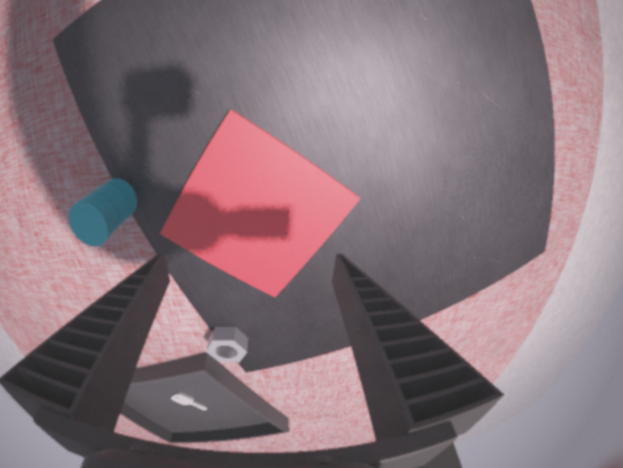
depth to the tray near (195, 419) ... 32.6 cm
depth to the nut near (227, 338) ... 21.9 cm
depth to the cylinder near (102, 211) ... 12.4 cm
